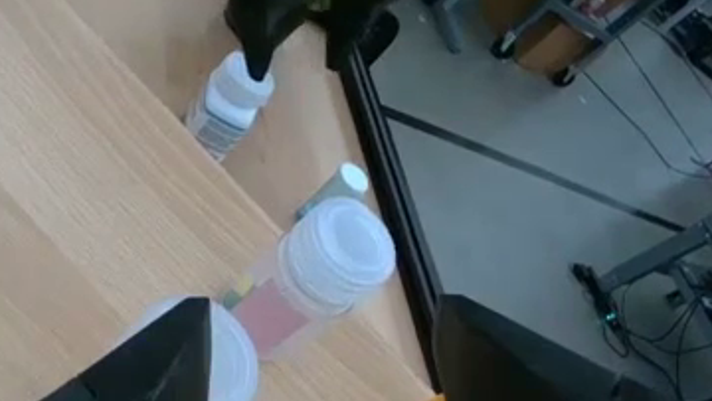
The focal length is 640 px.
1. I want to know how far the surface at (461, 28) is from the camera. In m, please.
It's about 3.448m away.
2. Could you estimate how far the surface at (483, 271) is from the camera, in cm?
The surface at (483, 271) sits about 225.7cm away.
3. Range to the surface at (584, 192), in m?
Estimated at 3.218m.
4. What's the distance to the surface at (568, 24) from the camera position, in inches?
Roughly 139.6in from the viewpoint.
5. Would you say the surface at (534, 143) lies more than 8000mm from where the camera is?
No
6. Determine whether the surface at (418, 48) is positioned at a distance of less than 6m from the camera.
Yes
